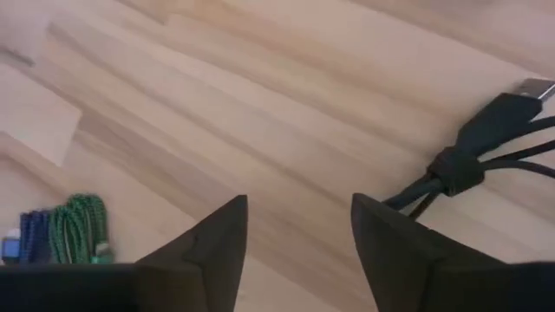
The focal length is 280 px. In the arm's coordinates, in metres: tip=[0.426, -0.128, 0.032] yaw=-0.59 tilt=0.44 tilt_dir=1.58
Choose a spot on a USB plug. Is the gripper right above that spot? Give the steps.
USB plug: at (486, 142)
Spot straight below the gripper: (314, 192)
Offset right in the image ~ 0.075 m
Offset up in the image ~ 0.025 m
Image right, in the arm's axes = (cos(yaw), sin(yaw)) = (cos(-0.59), sin(-0.59)) = (0.831, -0.556)
Image up, in the arm's axes = (-sin(yaw), cos(yaw)) = (0.556, 0.831)
Move = offset right * image right + offset up * image up = 0.075 * (0.831, -0.556) + 0.025 * (0.556, 0.831) = (0.076, -0.021) m
Goal = tip + move = (0.426, -0.128) + (0.076, -0.021) = (0.502, -0.149) m
Distance to move = sqrt(0.076**2 + (-0.021)**2) = 0.079 m
Lined up (within 0.02 m)? 0.079 >= 0.02, so no
